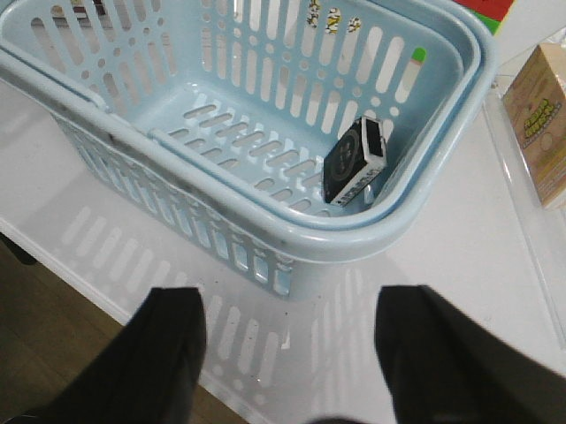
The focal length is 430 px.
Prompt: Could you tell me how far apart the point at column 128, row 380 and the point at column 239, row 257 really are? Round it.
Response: approx. 27 cm

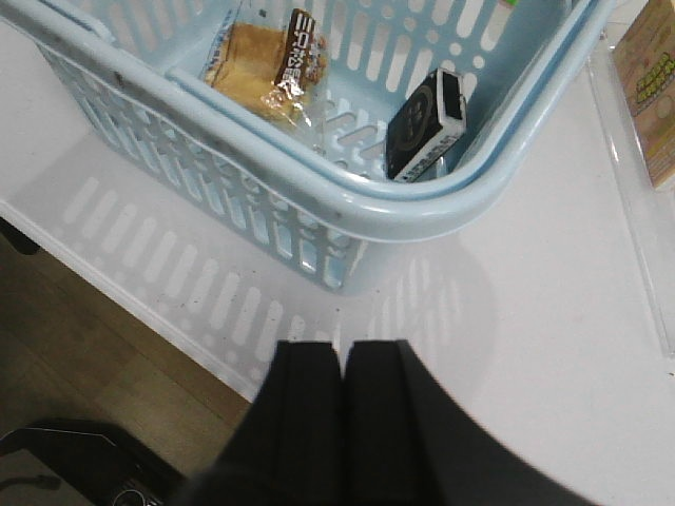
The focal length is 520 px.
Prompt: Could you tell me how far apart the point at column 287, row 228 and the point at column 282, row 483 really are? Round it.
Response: approx. 24 cm

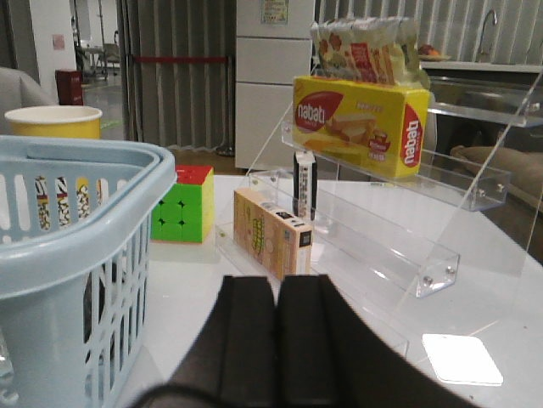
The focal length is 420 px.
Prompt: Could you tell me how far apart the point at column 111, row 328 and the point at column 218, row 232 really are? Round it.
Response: approx. 32 cm

